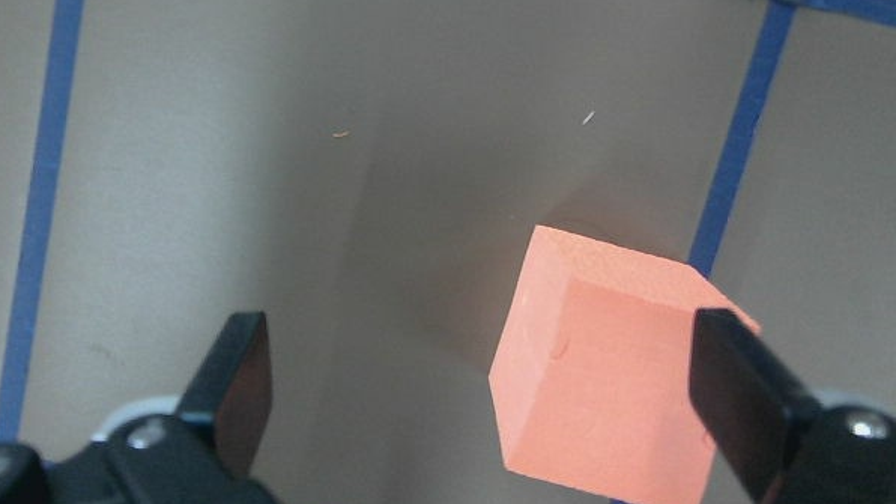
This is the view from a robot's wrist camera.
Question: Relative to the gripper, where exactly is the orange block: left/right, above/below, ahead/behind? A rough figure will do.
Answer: 0.04 m right, 0.04 m down, 0.04 m forward

